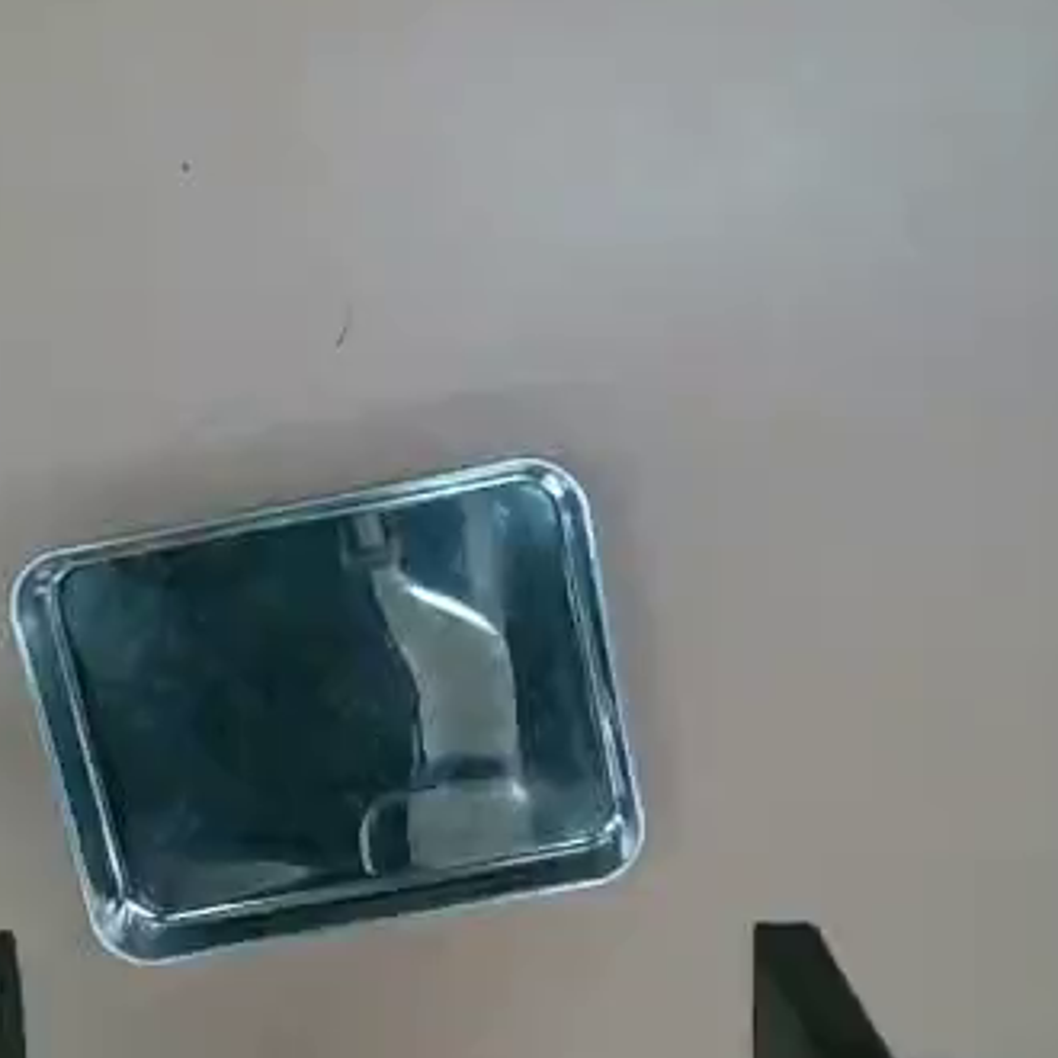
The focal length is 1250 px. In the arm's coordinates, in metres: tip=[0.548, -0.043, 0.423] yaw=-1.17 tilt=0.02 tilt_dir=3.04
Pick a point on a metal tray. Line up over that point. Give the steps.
Metal tray: pixel (328, 710)
Going straight down, the gripper lands at: (460, 494)
Offset right in the image ≈ -0.064 m
Offset up in the image ≈ -0.101 m
Image right, in the arm's axes = (cos(yaw), sin(yaw)) = (cos(-1.17), sin(-1.17)) = (0.390, -0.921)
Image up, in the arm's axes = (-sin(yaw), cos(yaw)) = (0.921, 0.390)
Move = offset right × image right + offset up × image up = -0.064 × (0.390, -0.921) + (-0.101) × (0.921, 0.390) = (-0.118, 0.020) m
Target = tip + move = (0.548, -0.043) + (-0.118, 0.020) = (0.430, -0.023) m
Length of the move = √((-0.118)² + 0.020²) = 0.120 m
Already lined up (within 0.02 m)? 0.120 ≥ 0.02, so no
